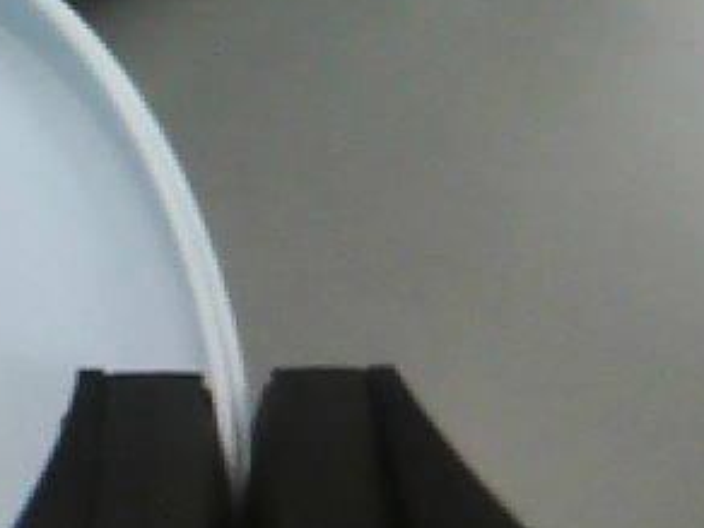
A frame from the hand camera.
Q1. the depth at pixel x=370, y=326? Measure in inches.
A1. About 60.7 inches.

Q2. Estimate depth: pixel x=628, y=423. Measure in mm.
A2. 1421 millimetres from the camera.

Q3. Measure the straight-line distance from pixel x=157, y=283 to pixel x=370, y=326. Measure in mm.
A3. About 1398 millimetres.

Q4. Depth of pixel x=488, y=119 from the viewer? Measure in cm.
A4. That's 174.9 centimetres.

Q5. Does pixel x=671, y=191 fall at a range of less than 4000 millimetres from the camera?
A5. yes

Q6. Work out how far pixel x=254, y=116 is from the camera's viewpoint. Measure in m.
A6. It's about 1.657 metres away.

